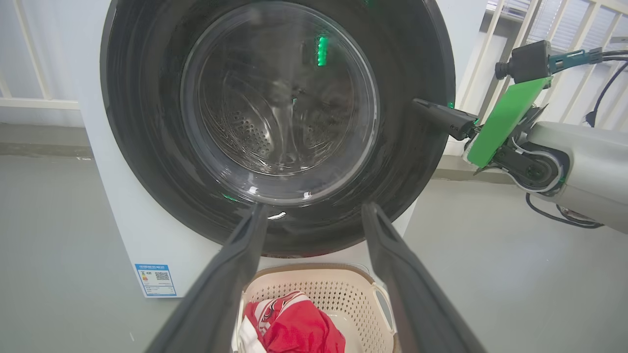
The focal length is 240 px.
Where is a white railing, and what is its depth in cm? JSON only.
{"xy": [57, 104], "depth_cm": 121.4}
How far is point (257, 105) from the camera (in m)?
0.430
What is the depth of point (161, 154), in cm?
37.4
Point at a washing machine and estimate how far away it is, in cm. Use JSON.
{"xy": [247, 94], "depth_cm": 41.7}
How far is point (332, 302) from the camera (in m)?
0.613
